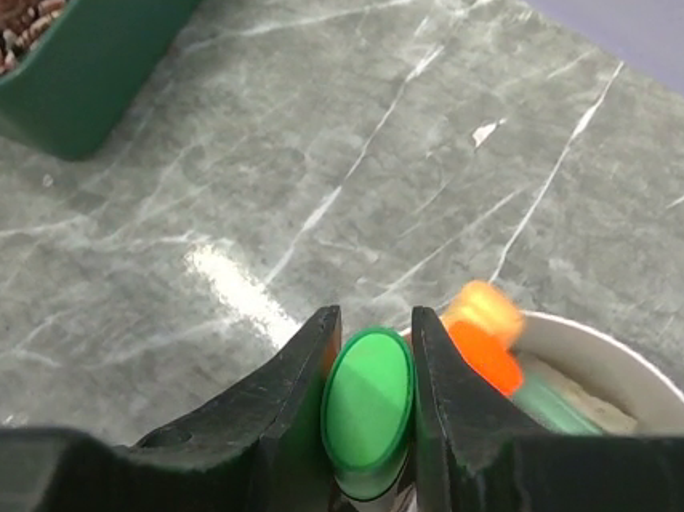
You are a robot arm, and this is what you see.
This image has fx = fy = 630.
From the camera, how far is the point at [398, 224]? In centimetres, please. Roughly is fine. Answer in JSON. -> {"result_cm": 34}
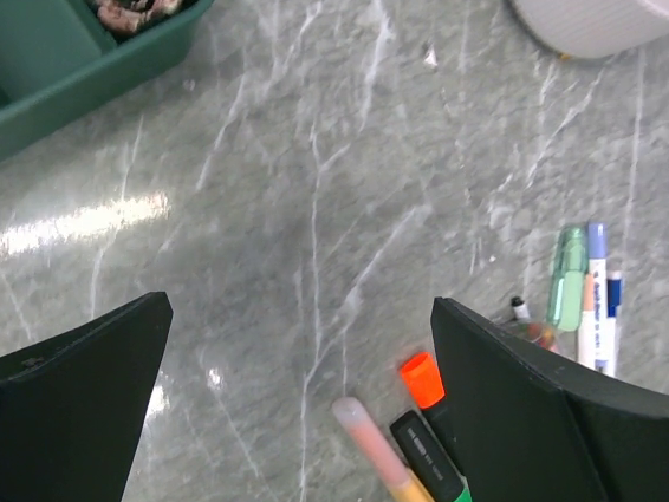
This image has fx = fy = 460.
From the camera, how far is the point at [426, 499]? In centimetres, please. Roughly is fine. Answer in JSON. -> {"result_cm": 34}
